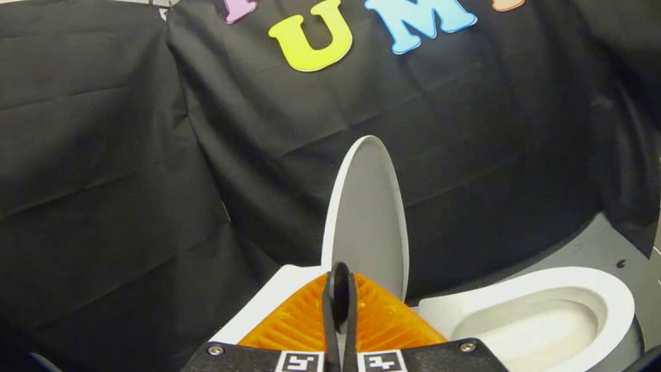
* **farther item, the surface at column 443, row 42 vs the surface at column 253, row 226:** The surface at column 253, row 226.
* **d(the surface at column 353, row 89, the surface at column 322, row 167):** 35.1cm.
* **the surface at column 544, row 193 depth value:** 92.5cm.
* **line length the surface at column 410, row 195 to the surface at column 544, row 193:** 57.7cm.
